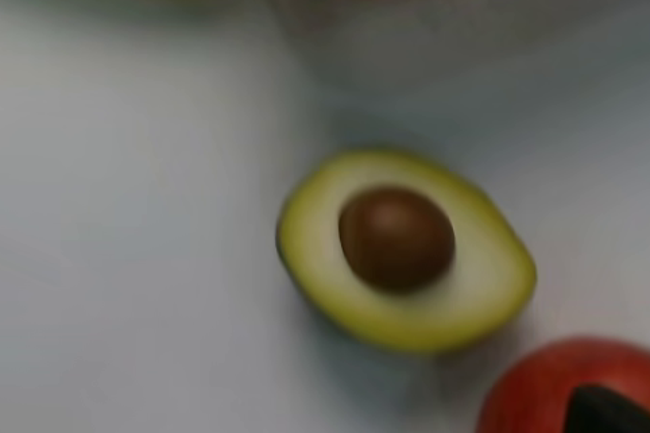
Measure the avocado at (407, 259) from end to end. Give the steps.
Physical size ≈ 7.6 cm
Edge pixels: (323, 163), (477, 339)
Size in pixels = √((477 - 323)² + (339 - 163)²) = 234 px
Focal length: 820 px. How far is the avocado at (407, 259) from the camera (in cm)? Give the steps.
Depth = focal length · physical size / size in pixels = 820 · 7.6 / 234 = 26.6 cm
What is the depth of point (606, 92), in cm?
30.3
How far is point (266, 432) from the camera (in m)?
0.301
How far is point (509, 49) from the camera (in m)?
0.300
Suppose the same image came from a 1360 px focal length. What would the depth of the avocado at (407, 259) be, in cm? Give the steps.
Depth = focal length · physical size / size in pixels = 1360 · 7.6 / 234 = 44.2 cm
